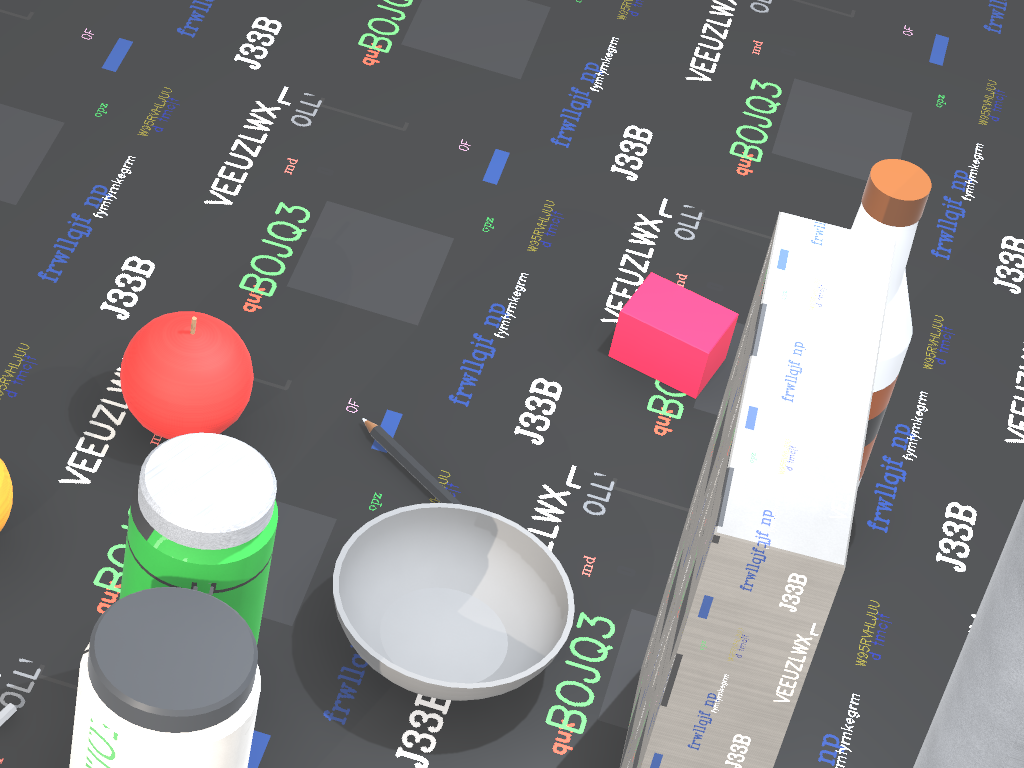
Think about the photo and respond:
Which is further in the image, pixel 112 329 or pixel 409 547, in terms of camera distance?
pixel 112 329

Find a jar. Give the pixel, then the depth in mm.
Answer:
(167, 685), 1300 mm

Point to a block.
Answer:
[673, 335]

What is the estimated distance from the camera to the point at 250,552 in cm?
135.4

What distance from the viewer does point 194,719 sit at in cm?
129.6

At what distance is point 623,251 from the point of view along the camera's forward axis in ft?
5.721

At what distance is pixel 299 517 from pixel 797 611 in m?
0.430

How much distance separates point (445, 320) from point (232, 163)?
6.51 inches

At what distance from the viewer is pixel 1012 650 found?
0.985 m

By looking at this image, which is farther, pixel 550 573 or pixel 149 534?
pixel 550 573

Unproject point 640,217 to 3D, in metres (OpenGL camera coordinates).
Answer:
(0.074, 0.096, -1.767)

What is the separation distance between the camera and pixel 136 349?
61.05 inches

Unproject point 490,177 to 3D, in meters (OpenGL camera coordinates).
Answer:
(-0.012, 0.120, -1.771)

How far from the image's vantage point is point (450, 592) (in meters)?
1.532

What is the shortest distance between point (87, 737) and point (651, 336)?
45.8 cm

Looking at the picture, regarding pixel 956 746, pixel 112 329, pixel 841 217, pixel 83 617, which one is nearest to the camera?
pixel 956 746

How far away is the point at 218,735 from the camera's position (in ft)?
4.295

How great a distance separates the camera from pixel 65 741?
1.432m

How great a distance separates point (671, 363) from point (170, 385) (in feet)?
0.939
